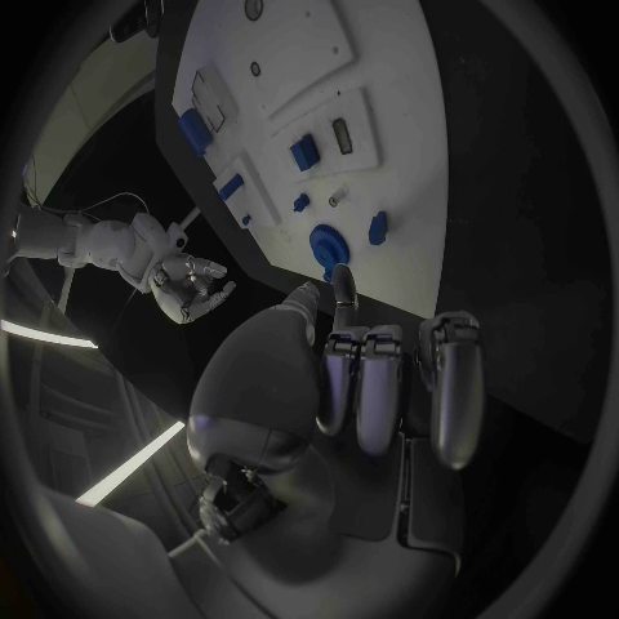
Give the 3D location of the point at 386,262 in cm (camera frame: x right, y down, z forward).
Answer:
(9.0, -4.7, 20.0)

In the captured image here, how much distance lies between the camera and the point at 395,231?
16.1 cm

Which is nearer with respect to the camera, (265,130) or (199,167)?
(265,130)

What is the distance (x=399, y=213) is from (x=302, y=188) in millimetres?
120

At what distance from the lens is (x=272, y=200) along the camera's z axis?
253mm

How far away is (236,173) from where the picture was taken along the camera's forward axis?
22.8 cm

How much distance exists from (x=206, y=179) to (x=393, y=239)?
17.56 inches

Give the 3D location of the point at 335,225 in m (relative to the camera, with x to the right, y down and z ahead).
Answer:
(0.030, -0.086, 0.212)

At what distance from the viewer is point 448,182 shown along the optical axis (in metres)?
0.095

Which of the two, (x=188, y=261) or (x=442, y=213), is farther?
(x=188, y=261)

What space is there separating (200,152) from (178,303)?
0.707ft

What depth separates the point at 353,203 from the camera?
6.69 inches

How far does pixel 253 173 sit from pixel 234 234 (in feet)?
1.084

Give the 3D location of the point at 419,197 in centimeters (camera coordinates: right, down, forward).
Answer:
(9.0, -7.5, 11.9)

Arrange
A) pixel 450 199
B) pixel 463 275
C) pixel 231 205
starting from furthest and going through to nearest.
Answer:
pixel 231 205 → pixel 463 275 → pixel 450 199

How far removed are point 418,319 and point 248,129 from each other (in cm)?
30.8

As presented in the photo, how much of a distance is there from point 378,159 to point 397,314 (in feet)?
0.646

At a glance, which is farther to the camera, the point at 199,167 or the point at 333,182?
the point at 199,167

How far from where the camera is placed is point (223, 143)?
0.686 ft

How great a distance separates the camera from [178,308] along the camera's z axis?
0.858ft

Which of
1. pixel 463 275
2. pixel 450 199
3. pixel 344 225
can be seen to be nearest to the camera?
pixel 450 199

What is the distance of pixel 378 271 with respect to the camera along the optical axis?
0.220m

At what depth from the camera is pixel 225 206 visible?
1.323ft
